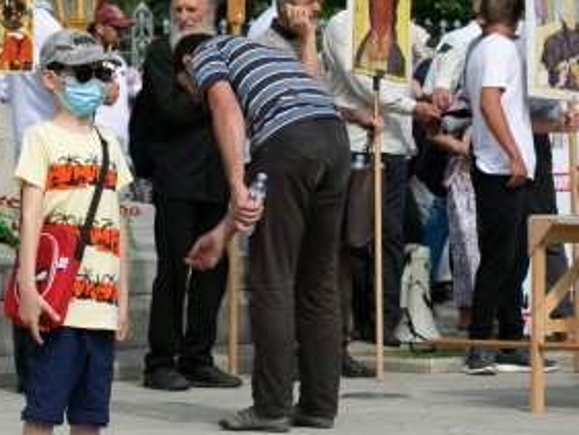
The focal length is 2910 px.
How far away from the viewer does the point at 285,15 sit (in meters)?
12.3

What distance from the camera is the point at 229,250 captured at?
13914 millimetres

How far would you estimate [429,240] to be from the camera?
59.5ft

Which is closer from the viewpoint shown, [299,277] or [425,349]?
[299,277]

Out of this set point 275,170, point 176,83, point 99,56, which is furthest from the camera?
point 176,83

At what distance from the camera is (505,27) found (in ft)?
47.6

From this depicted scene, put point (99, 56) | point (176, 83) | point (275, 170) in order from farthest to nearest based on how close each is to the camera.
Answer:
point (176, 83) > point (275, 170) > point (99, 56)

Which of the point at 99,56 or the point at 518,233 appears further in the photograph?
the point at 518,233

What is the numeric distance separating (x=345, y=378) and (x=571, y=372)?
131cm

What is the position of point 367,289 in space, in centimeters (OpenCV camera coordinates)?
(43, 39, 1596)

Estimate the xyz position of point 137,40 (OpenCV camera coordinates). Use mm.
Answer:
(-1603, -1864, 30567)

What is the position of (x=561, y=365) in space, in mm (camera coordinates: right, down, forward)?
(1436, 784, 15457)

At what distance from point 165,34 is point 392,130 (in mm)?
2043

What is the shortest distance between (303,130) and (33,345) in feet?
10.7

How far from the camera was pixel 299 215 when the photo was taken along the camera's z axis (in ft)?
37.8

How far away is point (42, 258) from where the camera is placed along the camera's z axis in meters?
8.49

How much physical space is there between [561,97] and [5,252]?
2866 mm

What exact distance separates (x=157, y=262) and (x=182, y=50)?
1.39 metres

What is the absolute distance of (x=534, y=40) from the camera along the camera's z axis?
45.6 ft

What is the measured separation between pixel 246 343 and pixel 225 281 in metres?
1.42

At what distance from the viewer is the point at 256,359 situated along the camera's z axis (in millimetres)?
11583

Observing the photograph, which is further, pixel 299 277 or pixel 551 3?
pixel 551 3

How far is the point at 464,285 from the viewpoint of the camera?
1542cm
